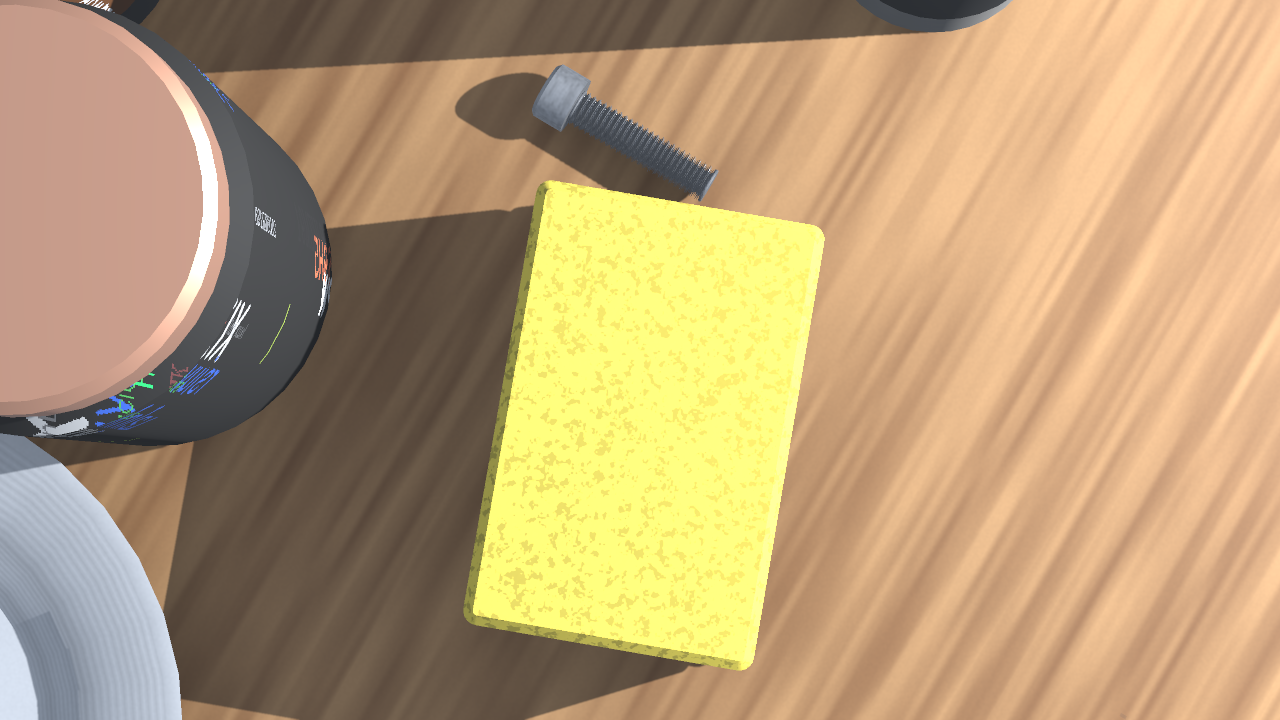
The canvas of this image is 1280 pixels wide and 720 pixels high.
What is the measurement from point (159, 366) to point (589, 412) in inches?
3.97

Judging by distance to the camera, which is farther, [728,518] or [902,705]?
[902,705]

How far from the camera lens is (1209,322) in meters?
0.518

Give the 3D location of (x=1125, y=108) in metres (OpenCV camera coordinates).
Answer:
(0.103, -0.053, 0.521)

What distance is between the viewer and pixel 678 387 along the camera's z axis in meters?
0.477

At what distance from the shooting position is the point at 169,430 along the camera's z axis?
0.462m

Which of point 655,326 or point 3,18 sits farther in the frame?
point 655,326

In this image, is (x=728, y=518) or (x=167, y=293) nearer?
(x=167, y=293)

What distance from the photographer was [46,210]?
38.9 cm

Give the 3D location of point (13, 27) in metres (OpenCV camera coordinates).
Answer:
(-0.099, -0.053, 0.390)

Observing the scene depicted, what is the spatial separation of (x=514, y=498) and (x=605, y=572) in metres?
0.023

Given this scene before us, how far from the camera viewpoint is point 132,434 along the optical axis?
44.6 centimetres

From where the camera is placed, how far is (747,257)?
18.84 inches

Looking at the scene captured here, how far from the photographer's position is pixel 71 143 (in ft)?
1.277

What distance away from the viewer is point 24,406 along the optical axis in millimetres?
388

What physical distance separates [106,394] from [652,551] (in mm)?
124
